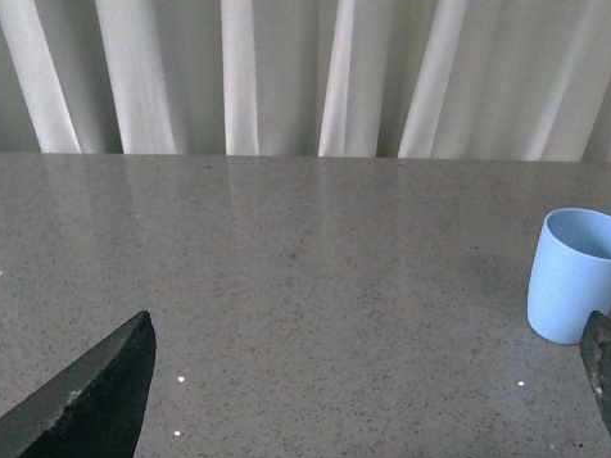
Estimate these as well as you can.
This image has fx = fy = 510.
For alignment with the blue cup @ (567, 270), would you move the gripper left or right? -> Right
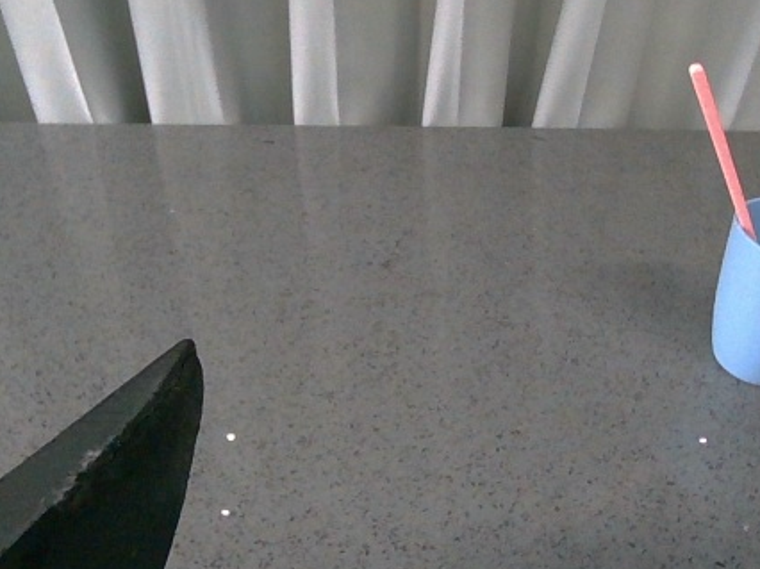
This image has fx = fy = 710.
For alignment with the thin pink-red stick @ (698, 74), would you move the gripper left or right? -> Right
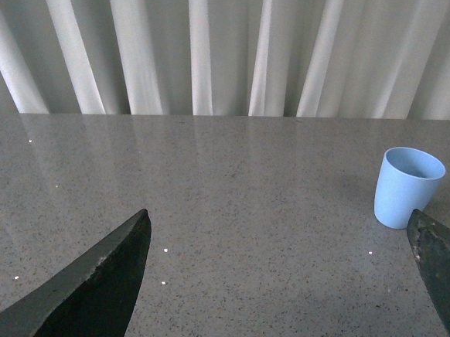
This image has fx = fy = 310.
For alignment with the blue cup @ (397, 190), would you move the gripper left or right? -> Right
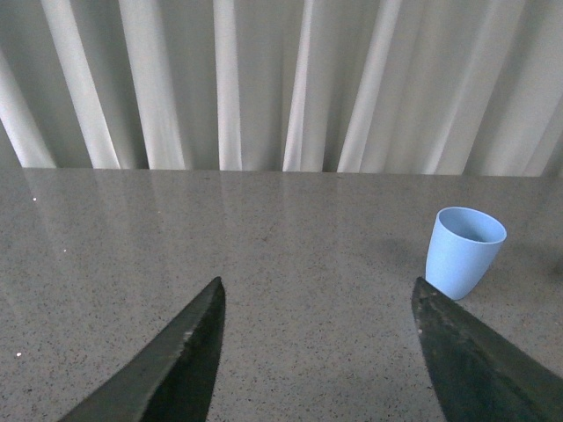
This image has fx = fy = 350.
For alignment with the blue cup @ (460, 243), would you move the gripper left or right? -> Right
